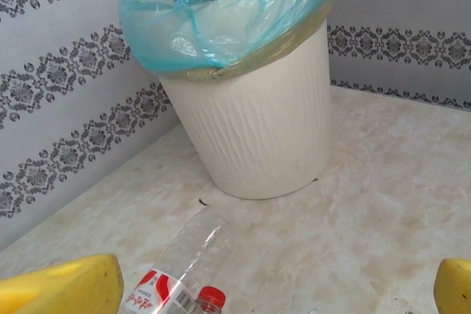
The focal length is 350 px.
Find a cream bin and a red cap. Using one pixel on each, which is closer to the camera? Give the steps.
Cream bin: pixel (255, 127), depth ≈ 43.3 cm
Red cap: pixel (209, 298), depth ≈ 37.1 cm
Comparison: 37.1 < 43.3
Closer to the camera: red cap
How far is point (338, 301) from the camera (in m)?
0.38
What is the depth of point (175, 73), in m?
0.38
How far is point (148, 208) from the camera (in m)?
0.57
